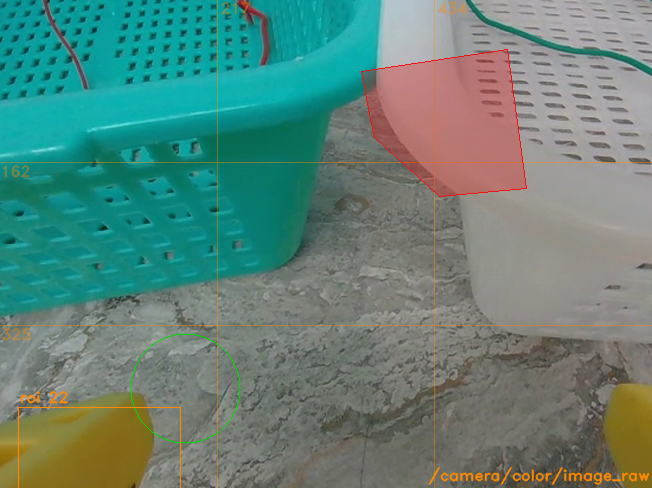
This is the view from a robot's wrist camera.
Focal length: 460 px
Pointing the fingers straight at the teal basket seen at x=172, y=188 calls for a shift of 4.9 cm left and 3.5 cm up.
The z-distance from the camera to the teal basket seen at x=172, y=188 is 11.1 cm.
